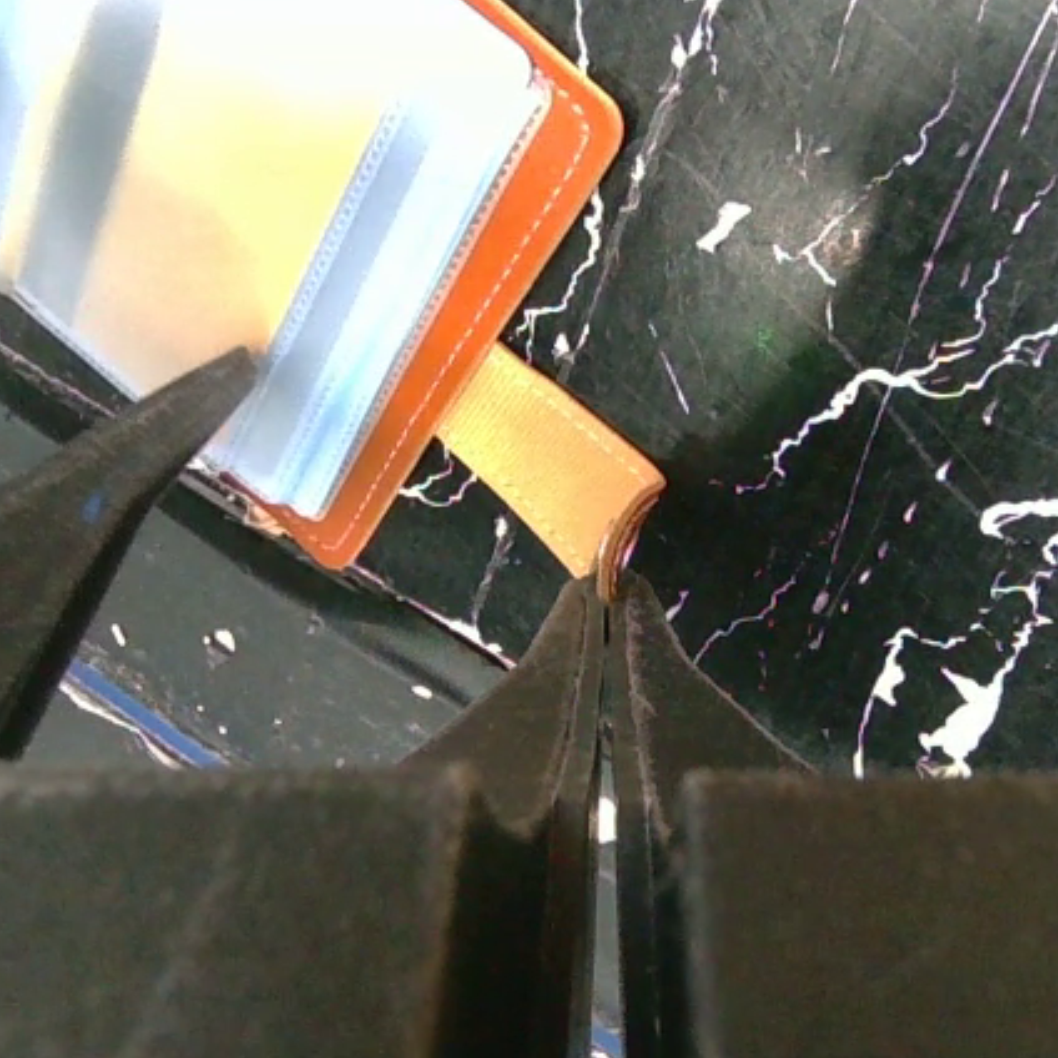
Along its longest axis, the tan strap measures 3.7 centimeters.
